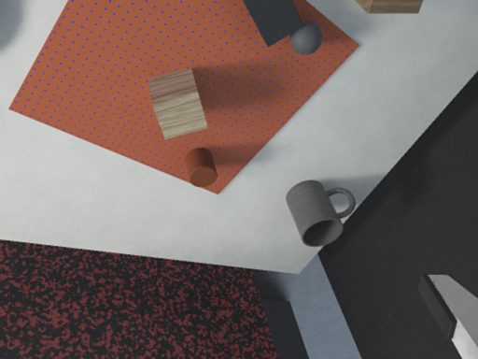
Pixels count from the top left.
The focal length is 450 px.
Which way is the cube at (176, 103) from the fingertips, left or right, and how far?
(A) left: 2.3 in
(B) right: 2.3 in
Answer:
A
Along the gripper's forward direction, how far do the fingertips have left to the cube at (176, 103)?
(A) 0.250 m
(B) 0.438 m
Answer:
B
